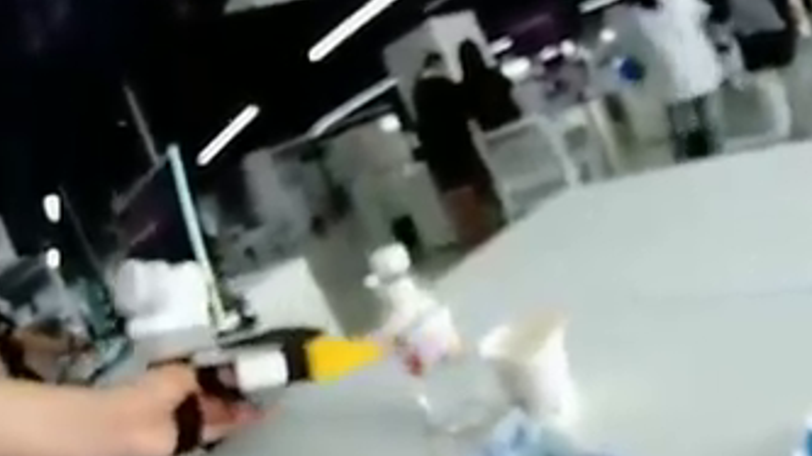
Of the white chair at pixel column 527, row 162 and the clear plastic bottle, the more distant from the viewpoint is the white chair.
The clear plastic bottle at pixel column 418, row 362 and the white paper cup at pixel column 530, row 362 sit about 11.0 centimetres from each other.
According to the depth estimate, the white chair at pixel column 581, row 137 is 351.6 centimetres from the camera.
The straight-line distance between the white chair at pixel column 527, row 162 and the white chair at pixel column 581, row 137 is 89.0 centimetres.
